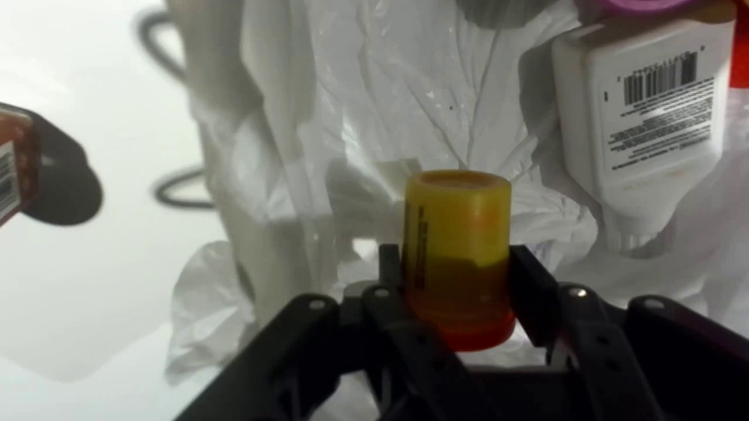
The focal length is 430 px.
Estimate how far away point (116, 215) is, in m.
0.209
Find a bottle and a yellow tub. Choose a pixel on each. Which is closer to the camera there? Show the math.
Bottle: at (652, 111), depth: about 16.3 cm
Yellow tub: at (459, 220), depth: about 13.6 cm
Depths: 13.6 < 16.3
Closer to the camera: yellow tub
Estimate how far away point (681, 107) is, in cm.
16.3
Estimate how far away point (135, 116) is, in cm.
18.4
